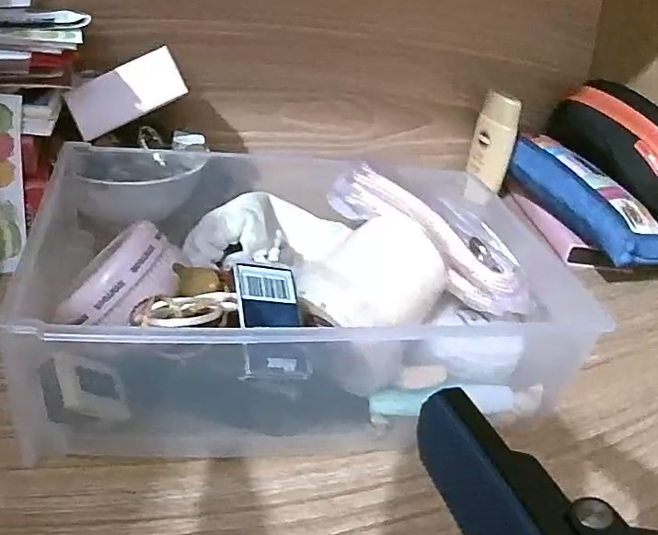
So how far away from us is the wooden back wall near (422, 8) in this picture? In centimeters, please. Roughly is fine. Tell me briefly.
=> From the lens, the wooden back wall near (422, 8) is about 44 cm away.
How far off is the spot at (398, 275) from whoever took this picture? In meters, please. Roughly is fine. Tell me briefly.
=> From where the picture was taken, the spot at (398, 275) is about 0.25 m away.
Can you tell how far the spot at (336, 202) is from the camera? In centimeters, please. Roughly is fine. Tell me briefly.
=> The spot at (336, 202) sits 29 cm from the camera.
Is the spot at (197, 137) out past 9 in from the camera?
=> yes
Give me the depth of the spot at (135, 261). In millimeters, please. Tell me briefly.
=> The distance from the camera to the spot at (135, 261) is 217 mm.
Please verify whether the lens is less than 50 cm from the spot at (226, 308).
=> yes
